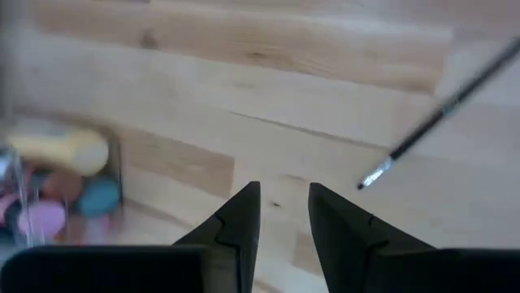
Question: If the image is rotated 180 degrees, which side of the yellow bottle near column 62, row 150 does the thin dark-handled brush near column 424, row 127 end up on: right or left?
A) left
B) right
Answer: A)

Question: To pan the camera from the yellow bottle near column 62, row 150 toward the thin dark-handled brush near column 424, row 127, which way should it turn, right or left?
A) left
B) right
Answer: B)

